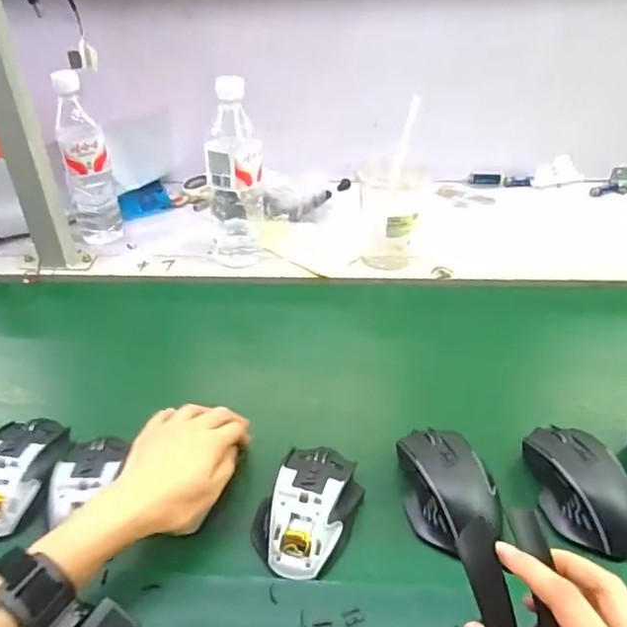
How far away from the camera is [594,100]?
90.9cm

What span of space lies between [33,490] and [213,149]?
42.9cm

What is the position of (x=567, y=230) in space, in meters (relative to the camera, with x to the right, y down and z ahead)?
(0.351, -0.115, 0.842)

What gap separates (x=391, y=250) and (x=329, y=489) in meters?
0.402

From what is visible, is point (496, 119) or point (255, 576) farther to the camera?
point (496, 119)

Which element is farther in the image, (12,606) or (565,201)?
(565,201)

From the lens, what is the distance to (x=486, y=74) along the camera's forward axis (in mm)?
902

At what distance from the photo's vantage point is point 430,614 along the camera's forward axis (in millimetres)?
408

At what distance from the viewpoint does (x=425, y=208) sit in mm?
883

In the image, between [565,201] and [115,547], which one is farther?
[565,201]

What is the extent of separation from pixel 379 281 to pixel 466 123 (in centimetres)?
35.4

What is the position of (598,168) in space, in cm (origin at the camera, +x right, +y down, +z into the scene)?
(43.8, -22.4, 94.1)

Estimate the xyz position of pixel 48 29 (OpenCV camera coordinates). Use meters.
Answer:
(-0.315, -0.338, 0.677)

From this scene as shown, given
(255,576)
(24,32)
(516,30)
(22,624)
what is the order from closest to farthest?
(22,624) < (255,576) < (24,32) < (516,30)

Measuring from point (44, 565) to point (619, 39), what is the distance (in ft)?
3.186

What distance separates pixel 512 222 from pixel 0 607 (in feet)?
2.526

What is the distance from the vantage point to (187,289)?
891 mm

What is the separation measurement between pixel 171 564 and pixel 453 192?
0.706m

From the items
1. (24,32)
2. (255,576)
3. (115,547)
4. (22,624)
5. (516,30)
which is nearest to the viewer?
(22,624)

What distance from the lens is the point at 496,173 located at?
94.8 cm

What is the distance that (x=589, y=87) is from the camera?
2.958 feet

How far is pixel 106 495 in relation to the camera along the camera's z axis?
0.401 metres

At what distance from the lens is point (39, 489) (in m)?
0.465
